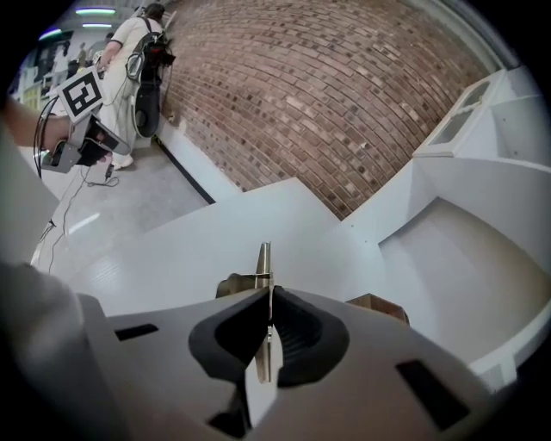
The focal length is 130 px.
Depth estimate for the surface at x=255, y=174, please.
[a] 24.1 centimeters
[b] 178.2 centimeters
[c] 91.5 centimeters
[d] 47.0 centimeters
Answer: c
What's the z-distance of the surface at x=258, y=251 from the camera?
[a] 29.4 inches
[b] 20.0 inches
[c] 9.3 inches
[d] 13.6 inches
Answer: c
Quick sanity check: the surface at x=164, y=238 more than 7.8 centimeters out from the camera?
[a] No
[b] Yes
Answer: b
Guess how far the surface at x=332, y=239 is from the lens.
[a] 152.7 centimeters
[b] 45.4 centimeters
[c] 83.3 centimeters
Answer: b
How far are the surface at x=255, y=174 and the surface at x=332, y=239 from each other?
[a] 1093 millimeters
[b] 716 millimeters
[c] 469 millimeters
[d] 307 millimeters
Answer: b
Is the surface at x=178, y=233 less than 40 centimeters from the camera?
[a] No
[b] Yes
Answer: b
